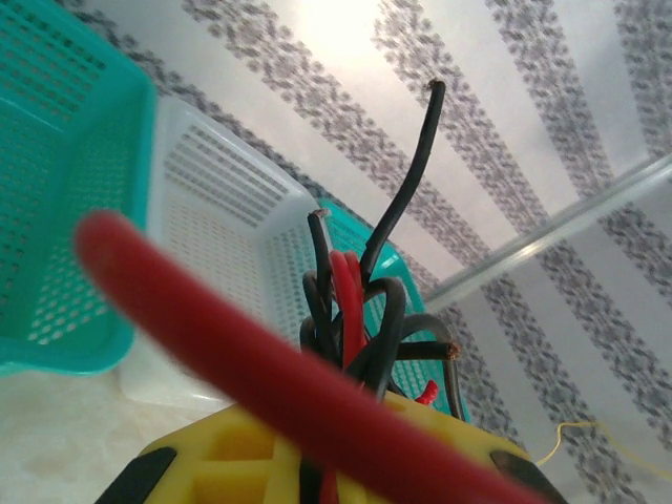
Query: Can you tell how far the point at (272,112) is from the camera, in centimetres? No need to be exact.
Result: About 57 cm.
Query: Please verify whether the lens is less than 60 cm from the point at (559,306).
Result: No.
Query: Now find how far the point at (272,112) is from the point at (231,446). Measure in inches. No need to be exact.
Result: About 22 in.
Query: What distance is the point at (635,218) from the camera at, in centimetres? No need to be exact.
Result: About 79 cm.
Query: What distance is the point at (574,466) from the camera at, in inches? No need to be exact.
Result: About 28 in.
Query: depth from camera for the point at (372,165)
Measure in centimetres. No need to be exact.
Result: About 67 cm.
